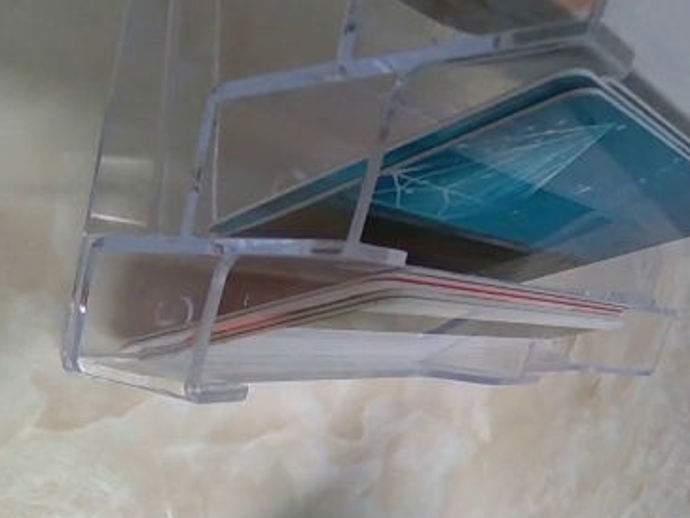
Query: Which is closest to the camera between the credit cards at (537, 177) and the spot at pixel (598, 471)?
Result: credit cards at (537, 177)
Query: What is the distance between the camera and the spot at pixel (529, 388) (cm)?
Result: 25.2
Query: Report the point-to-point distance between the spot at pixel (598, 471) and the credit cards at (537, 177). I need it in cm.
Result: 26.7
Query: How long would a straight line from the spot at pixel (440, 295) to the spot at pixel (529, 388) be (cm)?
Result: 15.9
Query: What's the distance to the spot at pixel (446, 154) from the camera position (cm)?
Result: 8.6
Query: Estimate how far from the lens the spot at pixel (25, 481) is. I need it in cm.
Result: 11.7
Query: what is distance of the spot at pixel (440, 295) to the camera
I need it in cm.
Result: 10.6
